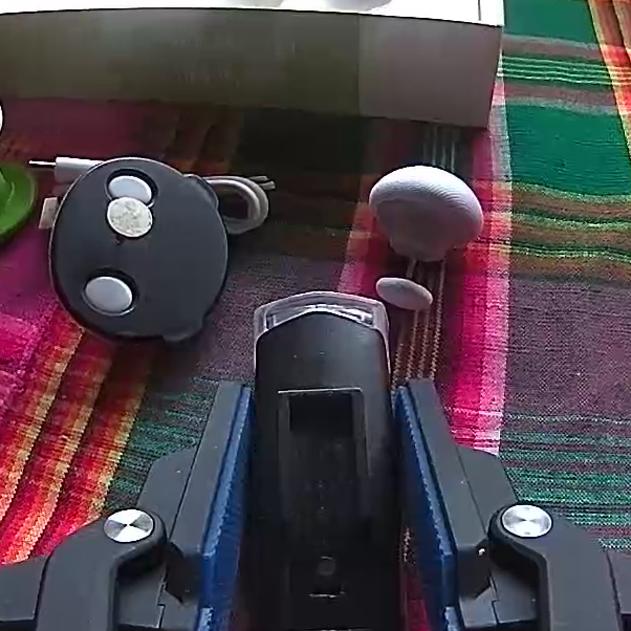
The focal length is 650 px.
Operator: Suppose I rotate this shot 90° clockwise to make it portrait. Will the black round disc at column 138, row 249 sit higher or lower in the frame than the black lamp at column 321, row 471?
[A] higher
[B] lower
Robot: [A]
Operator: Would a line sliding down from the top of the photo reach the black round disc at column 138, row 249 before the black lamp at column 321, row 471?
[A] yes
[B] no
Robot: [A]
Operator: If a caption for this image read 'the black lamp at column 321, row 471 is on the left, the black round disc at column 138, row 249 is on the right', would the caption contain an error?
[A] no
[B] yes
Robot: [B]
